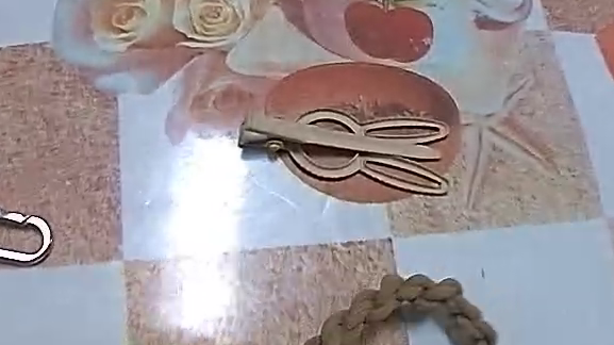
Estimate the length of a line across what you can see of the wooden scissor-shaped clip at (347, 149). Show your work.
Real size ≈ 5.4 cm
Edge pixels: (238, 139), (442, 158)
Size in pixels = √((442 − 238)² + (158 − 139)²) = 205 px
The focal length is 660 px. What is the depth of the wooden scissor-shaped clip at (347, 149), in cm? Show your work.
Distance from the camera = focal length × real size ÷ size in pixels = 660 × 5.4 ÷ 205 = 17.4 cm
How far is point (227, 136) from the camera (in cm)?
16.7
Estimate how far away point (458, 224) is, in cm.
17.1
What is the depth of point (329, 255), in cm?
16.2
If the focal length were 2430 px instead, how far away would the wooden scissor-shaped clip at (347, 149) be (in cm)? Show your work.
Distance from the camera = focal length × real size ÷ size in pixels = 2430 × 5.4 ÷ 205 = 64.0 cm
